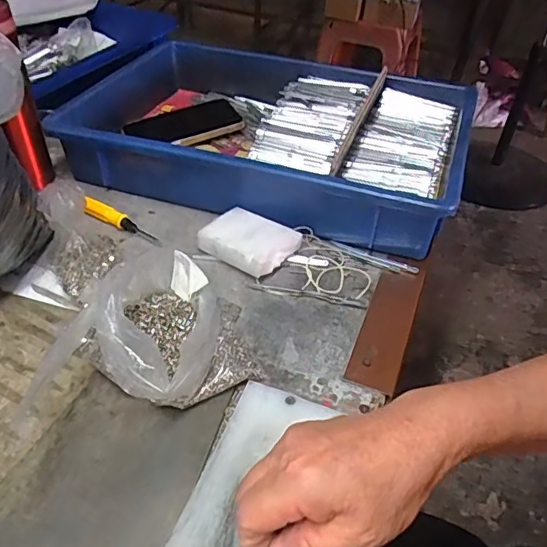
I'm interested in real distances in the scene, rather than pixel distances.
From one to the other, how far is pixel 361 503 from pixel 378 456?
0.023 metres

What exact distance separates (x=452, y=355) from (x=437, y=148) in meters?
0.752

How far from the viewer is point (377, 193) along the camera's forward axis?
0.456m

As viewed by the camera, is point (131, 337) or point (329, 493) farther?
point (131, 337)

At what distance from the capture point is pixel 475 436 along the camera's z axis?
0.867 ft

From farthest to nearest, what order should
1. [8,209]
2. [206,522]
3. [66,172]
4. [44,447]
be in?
[66,172] > [8,209] > [44,447] > [206,522]

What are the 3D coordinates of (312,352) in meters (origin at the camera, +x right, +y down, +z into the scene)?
(0.032, 0.064, 0.419)

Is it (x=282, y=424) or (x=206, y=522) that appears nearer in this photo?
(x=206, y=522)

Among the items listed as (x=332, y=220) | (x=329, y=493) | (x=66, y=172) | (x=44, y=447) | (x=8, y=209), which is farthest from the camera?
(x=66, y=172)

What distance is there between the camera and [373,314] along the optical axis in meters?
0.440

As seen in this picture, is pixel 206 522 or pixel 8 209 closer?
pixel 206 522

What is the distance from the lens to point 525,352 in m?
1.234

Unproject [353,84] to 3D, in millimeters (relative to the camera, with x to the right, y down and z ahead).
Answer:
(99, -233, 641)

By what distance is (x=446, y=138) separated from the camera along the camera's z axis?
58.8 centimetres

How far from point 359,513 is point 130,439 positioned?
179 mm

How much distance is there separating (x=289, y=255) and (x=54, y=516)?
282mm

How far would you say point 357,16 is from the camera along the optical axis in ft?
4.870

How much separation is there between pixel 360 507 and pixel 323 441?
1.33 inches

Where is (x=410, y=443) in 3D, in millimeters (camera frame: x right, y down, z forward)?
(67, 83, 254)

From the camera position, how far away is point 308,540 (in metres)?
0.248

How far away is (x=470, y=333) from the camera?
124.6 cm

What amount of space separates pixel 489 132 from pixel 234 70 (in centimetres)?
147.6

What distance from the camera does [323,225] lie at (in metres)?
0.516
